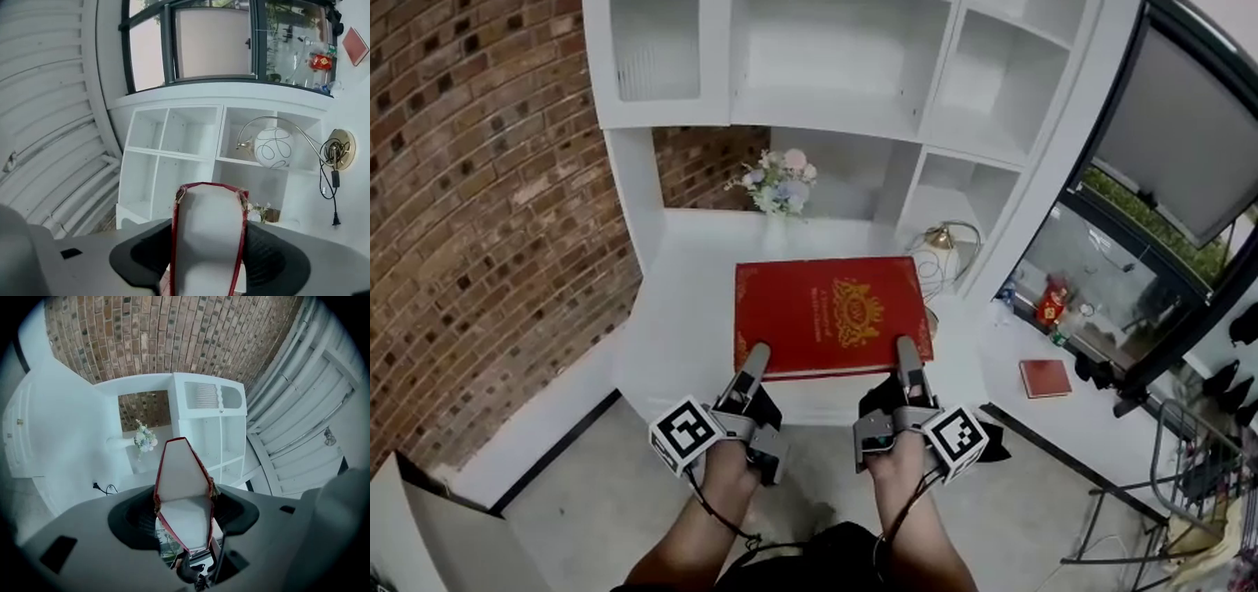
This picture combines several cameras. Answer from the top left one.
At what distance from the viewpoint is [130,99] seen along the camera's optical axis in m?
1.322

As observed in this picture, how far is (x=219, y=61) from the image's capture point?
1102 millimetres

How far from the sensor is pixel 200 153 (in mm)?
928

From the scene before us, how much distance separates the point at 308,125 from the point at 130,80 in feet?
7.126

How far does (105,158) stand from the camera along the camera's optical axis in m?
1.756

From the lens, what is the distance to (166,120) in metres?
0.788

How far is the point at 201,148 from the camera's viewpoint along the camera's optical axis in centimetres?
93.0

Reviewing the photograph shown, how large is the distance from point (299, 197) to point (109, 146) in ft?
7.548

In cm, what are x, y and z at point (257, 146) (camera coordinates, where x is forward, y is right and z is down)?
(35.0, 24.3, -0.7)

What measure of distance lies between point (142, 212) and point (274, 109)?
3.473ft

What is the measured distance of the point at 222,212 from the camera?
0.278ft

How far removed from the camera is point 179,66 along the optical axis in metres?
1.308

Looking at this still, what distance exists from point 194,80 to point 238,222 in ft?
4.242

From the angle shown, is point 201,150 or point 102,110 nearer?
point 201,150

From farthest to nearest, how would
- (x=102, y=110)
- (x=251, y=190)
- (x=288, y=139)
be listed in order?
(x=102, y=110), (x=251, y=190), (x=288, y=139)

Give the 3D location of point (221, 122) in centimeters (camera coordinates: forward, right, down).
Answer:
(61.9, 19.8, -13.9)

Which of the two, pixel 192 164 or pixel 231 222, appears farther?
pixel 192 164

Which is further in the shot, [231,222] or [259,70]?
[259,70]

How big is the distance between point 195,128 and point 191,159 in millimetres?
407

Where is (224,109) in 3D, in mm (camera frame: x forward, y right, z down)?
(628, 215, -219)

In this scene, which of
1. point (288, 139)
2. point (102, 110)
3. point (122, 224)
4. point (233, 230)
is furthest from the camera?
point (102, 110)

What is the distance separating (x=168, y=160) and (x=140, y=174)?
0.371 metres

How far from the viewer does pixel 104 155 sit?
180.6cm
